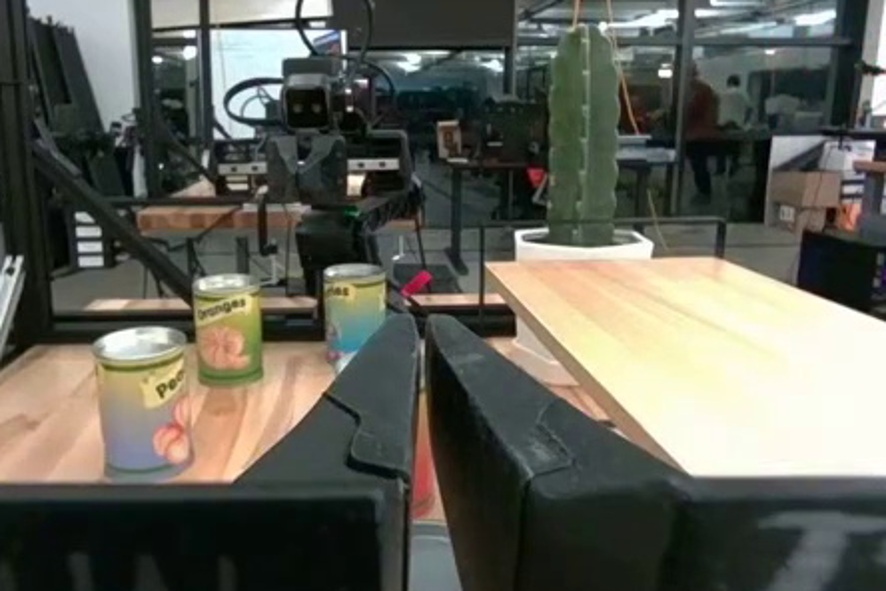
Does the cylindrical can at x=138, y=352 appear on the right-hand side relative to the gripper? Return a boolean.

false

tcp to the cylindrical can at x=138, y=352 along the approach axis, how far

31.4 cm

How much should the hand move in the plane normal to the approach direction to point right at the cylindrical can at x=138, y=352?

17.8 cm to the left, 18.1 cm down

